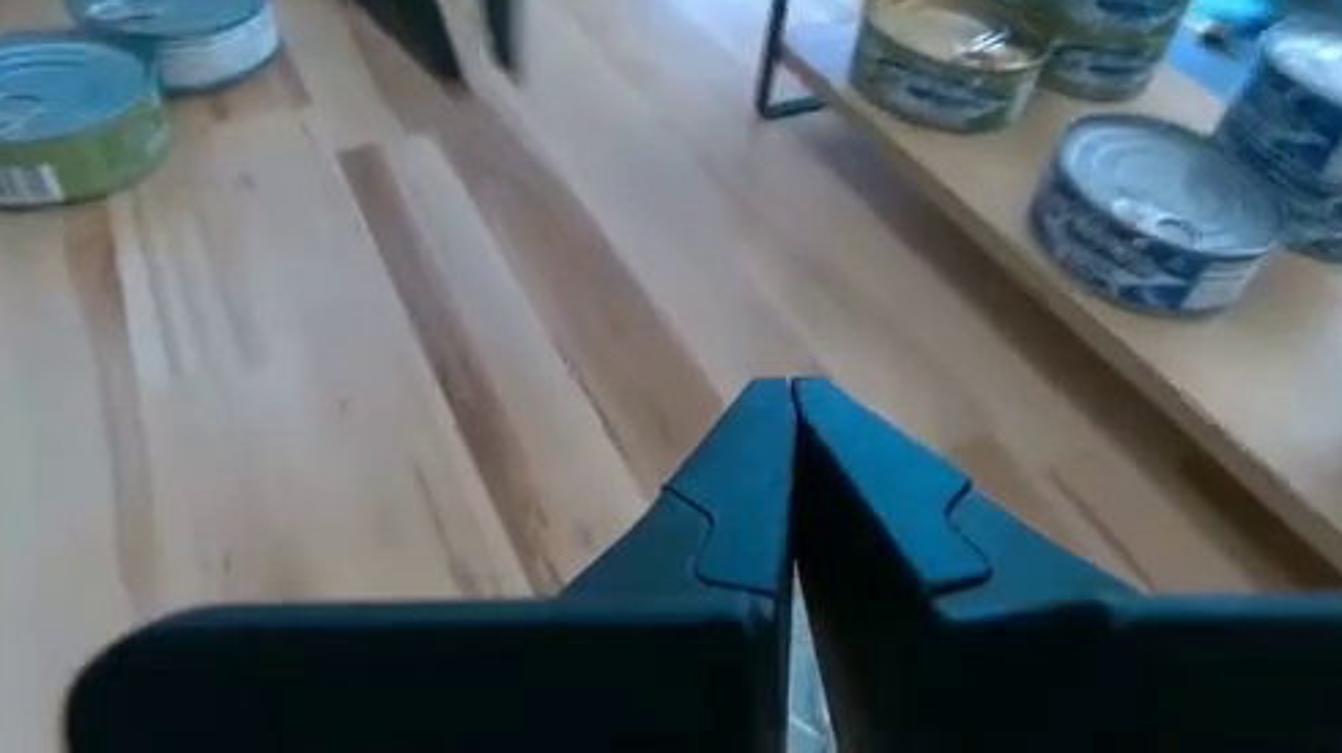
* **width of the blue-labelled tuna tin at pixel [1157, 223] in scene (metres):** 0.08
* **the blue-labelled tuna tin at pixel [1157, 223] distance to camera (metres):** 0.31
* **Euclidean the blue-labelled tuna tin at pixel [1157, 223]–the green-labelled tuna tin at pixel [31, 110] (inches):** 16
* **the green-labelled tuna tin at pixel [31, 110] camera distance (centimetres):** 34
